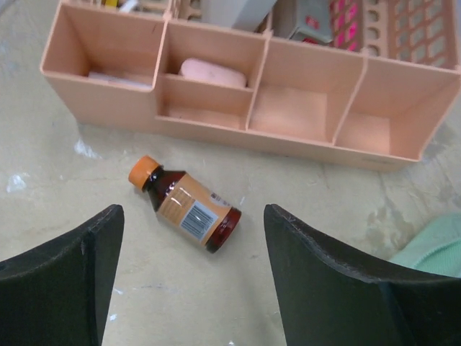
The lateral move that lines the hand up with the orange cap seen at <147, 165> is 40 millimeters left.
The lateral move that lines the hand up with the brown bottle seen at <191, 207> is 2 millimeters left.
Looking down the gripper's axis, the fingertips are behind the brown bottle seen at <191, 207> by 58 millimeters.
